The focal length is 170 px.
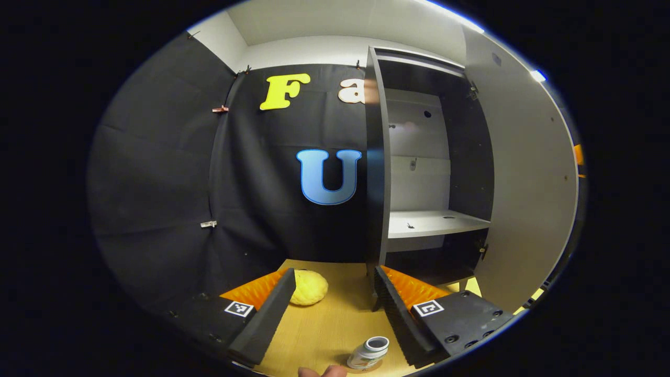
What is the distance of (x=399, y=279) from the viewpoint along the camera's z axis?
0.113m

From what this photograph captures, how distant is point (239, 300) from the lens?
7.6cm

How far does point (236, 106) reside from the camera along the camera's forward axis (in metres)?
0.773

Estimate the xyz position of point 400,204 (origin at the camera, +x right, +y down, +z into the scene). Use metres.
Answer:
(0.268, 0.065, 0.640)

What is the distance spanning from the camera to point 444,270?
421mm

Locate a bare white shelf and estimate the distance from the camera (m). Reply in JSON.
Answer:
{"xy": [434, 224], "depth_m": 0.393}

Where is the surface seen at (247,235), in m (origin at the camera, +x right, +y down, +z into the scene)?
(-0.472, 0.283, 0.800)

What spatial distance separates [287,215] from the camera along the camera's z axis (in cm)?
80.2

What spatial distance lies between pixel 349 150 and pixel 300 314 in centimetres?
81.9

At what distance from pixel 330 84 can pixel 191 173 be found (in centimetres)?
94.5

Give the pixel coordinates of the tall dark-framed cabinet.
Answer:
(378, 173)

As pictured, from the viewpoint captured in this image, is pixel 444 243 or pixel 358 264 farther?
pixel 358 264

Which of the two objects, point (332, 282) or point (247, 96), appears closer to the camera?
point (332, 282)

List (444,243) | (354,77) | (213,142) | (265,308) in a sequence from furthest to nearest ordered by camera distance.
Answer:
(354,77) → (213,142) → (444,243) → (265,308)

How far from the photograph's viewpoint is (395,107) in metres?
0.606

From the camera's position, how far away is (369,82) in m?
0.461

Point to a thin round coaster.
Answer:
(377, 366)

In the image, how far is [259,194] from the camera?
0.793 m

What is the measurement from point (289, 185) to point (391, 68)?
734 mm

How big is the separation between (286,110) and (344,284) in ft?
3.309

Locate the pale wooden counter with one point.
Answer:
[324, 327]
